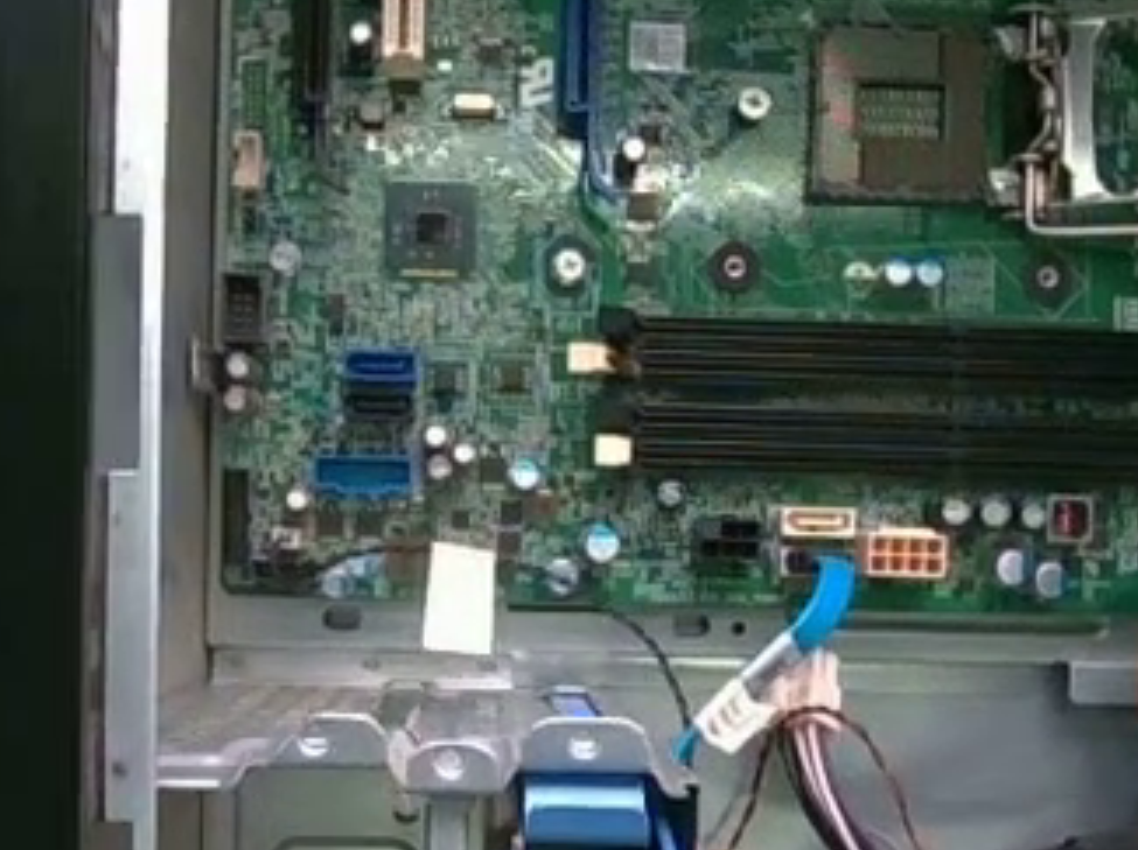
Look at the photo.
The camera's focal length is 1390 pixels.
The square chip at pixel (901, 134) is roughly 4.1 centimeters across.
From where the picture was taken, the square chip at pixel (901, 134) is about 33.2 centimeters away.
